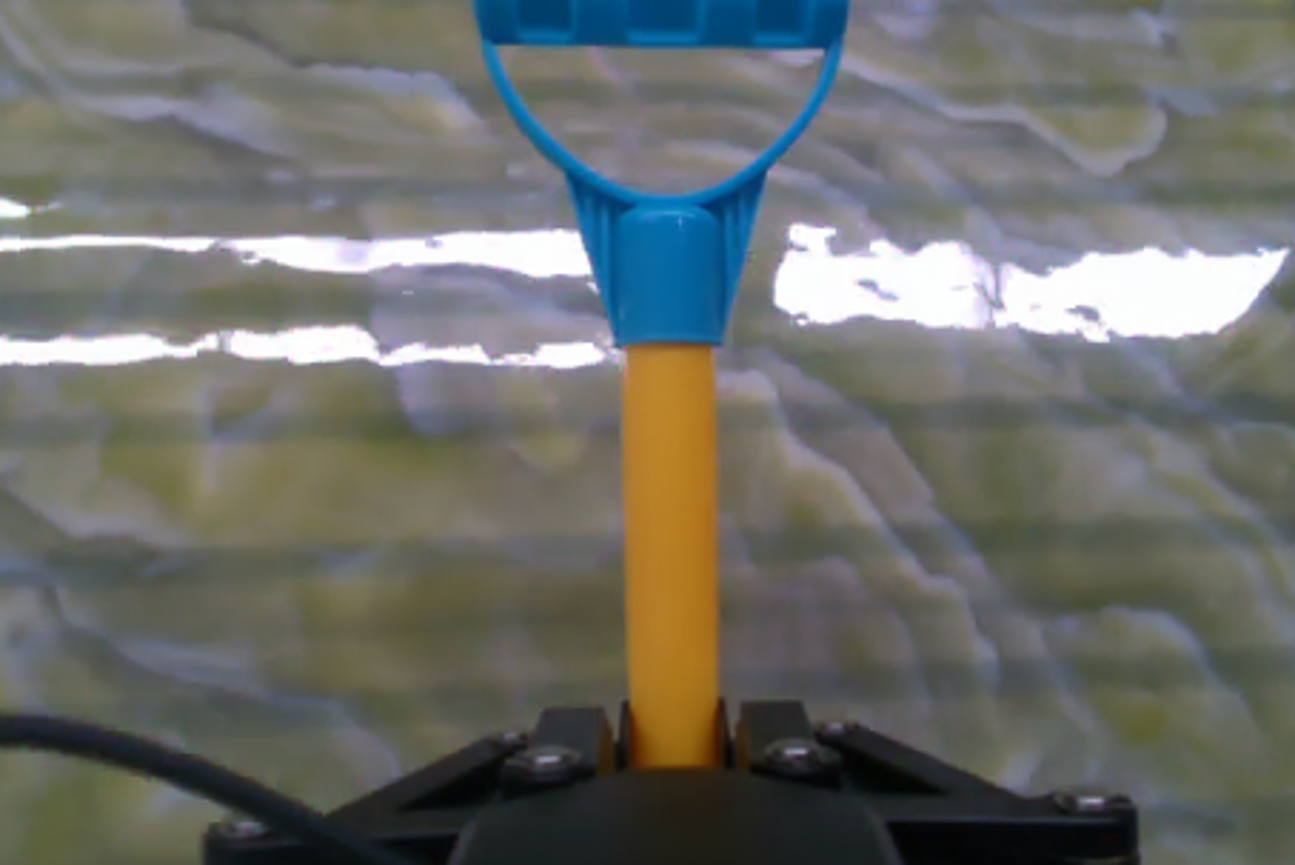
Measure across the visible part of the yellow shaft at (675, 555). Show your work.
Actual size ≈ 1.1 cm
Edges: (625, 557), (716, 555)
Apparent size = √((716 - 625)² + (557 - 555)²) = 91 px
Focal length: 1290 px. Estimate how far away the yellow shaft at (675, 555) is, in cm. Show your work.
Distance from the camera = focal length × actual size / apparent size = 1290 × 1.1 / 91 = 15.6 cm
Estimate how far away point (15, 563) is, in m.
0.342
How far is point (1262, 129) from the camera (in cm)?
45.4
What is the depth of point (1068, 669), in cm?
36.2
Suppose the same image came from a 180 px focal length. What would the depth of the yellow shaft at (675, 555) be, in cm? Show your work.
Distance from the camera = focal length × actual size / apparent size = 180 × 1.1 / 91 = 2.2 cm
